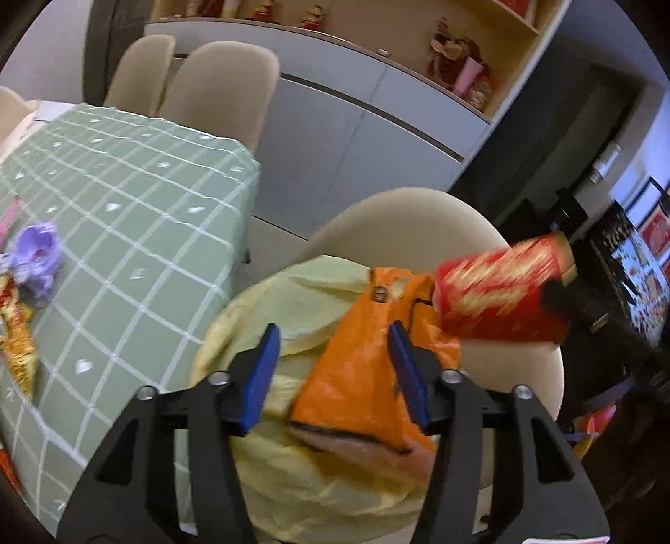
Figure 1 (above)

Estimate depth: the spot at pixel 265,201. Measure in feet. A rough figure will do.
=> roughly 4 feet
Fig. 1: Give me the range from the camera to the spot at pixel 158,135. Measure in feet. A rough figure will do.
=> roughly 1 foot
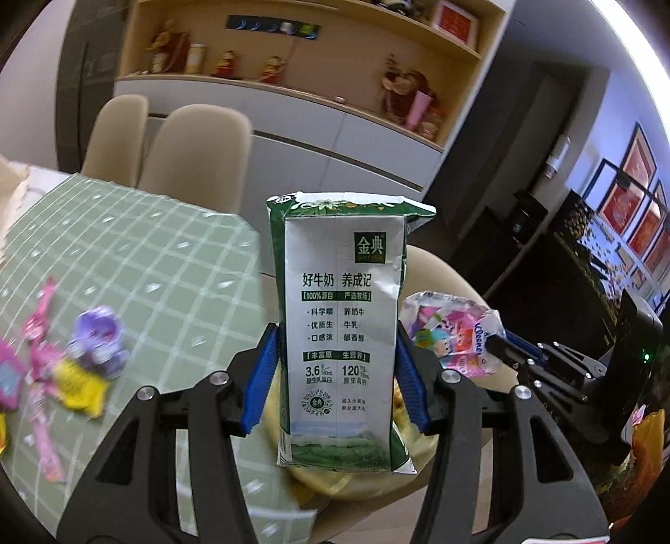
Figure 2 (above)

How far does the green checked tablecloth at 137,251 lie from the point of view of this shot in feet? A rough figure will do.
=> roughly 1 foot
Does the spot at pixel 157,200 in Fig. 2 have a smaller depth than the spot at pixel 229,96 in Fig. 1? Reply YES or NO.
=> YES
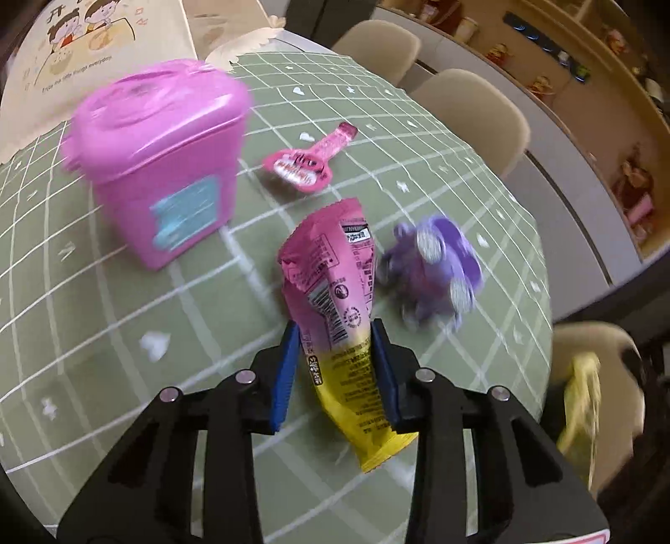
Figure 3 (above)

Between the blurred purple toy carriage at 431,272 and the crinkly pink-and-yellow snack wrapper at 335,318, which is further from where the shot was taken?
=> the blurred purple toy carriage
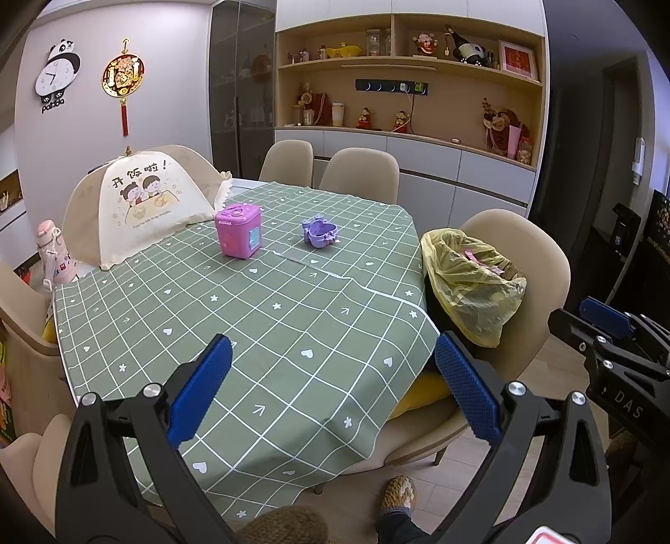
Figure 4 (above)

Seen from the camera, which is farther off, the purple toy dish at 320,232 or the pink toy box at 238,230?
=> the purple toy dish
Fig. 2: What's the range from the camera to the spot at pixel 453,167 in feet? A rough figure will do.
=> roughly 8 feet
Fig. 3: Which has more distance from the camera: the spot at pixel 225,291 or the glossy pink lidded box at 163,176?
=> the spot at pixel 225,291
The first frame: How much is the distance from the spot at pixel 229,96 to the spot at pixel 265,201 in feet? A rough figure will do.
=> roughly 2 feet
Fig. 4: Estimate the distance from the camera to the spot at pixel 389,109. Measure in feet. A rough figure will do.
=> roughly 5 feet
